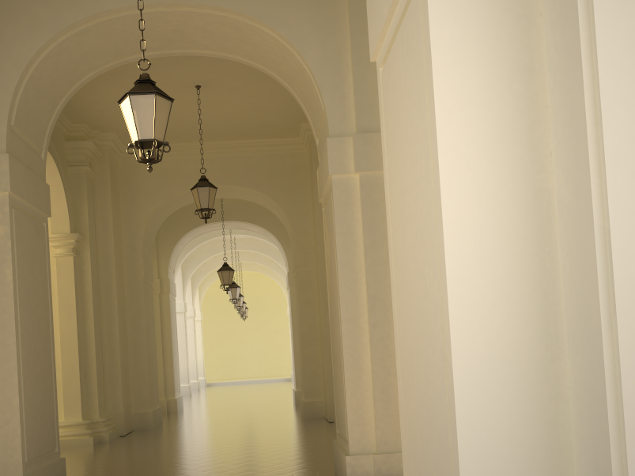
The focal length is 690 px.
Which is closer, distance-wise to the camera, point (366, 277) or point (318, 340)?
point (366, 277)

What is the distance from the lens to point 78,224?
14.4 metres

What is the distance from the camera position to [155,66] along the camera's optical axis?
12.2 meters

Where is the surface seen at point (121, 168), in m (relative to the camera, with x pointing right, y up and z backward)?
(-4.59, 1.60, -16.42)

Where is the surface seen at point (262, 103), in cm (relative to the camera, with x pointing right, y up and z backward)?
(-111, 266, -1428)

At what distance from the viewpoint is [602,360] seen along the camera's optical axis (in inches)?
116

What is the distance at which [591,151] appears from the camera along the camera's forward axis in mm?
3077

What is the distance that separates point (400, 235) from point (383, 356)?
353 cm

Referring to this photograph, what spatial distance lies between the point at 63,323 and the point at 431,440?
11.5m

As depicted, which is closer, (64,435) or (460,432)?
(460,432)

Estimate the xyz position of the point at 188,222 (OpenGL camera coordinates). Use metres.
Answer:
(-3.86, 0.45, -20.86)

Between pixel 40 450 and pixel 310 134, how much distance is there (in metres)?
9.74

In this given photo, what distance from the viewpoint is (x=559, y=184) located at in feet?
11.0

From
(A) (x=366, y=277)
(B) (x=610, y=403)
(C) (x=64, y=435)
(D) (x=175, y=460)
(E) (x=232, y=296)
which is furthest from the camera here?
(E) (x=232, y=296)

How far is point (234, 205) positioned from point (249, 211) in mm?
479

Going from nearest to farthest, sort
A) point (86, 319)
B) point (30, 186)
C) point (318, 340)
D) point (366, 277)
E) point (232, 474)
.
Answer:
point (366, 277) → point (30, 186) → point (232, 474) → point (86, 319) → point (318, 340)

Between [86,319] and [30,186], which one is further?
[86,319]

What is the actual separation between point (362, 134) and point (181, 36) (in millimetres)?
2790

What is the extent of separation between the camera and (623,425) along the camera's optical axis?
2868 millimetres

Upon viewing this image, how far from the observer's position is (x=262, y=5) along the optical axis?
8.26m

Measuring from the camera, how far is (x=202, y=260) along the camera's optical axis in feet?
97.7

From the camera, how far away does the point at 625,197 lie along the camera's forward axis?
302cm

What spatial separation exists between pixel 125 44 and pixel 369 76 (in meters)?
3.17
